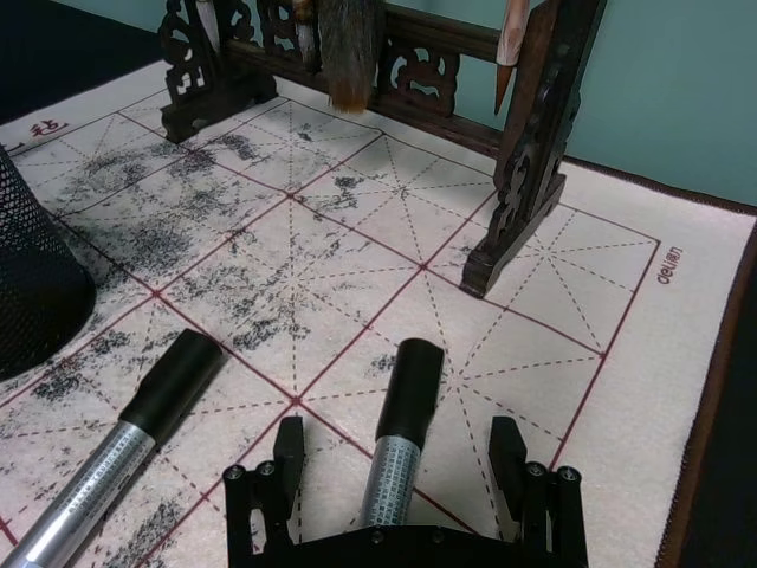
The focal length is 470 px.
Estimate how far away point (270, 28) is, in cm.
28.9
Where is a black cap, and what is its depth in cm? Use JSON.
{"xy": [408, 408], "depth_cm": 17.9}
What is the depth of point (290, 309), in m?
0.235
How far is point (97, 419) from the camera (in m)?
0.195
